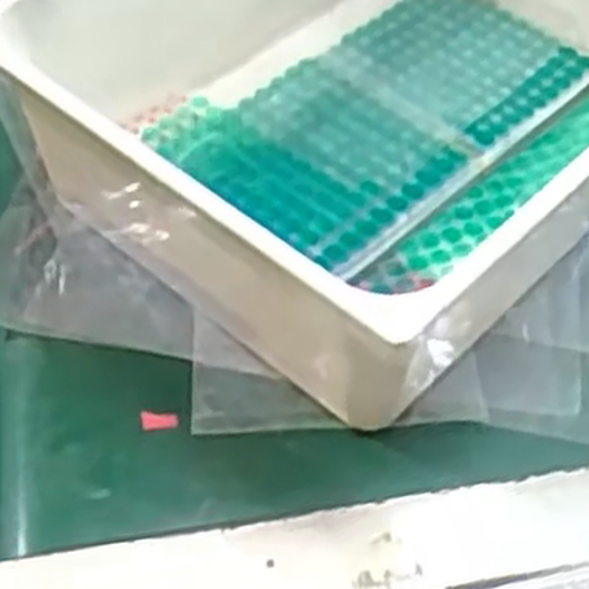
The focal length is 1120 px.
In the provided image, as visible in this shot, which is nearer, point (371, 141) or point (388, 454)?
point (388, 454)

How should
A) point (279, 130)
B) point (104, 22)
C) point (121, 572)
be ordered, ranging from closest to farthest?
1. point (121, 572)
2. point (104, 22)
3. point (279, 130)

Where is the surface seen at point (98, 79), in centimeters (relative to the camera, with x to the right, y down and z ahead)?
(-10.5, -11.5, 59.6)

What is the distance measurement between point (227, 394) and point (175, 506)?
67 mm

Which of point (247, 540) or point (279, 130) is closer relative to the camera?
point (247, 540)

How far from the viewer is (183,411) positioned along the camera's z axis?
1.768 ft

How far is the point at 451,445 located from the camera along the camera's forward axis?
52.8cm

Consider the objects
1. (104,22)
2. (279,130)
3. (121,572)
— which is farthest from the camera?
(279,130)

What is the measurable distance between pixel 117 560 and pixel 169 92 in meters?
0.275

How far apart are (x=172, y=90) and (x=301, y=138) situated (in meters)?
0.080

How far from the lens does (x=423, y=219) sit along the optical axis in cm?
60.8

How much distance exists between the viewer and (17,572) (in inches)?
18.91

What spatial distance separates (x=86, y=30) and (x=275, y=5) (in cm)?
16.3

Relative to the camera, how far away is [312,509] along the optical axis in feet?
1.639

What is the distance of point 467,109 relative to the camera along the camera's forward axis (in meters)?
0.657

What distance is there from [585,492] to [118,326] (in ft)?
0.784

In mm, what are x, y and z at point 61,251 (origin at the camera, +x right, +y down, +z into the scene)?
(-125, -23, 605)

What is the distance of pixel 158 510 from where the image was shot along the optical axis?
0.500 metres

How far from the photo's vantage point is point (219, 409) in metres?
0.541

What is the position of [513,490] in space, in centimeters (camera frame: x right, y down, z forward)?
(9.8, 8.8, 50.9)

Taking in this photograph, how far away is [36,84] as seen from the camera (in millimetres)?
509

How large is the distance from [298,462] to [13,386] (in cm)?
14.8

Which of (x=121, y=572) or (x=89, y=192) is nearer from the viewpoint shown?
(x=121, y=572)
